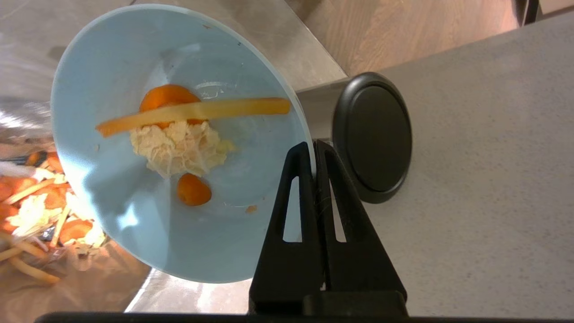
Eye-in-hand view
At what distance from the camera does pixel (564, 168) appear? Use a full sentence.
The distance from the camera to pixel (564, 168) is 39.1 cm.
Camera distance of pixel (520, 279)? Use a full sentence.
Seen from the camera, pixel (520, 279) lies at a depth of 35.3 cm.
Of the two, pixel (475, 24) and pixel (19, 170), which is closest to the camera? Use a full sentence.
Between pixel (475, 24) and pixel (19, 170), the lens is nearest to pixel (19, 170).
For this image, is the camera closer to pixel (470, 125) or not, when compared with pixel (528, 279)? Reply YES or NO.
NO
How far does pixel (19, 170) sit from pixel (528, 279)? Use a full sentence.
The segment joining pixel (528, 279) and pixel (19, 170) has a length of 68.5 cm.
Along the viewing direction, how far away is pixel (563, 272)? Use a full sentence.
Pixel (563, 272) has a depth from the camera of 33.2 cm.
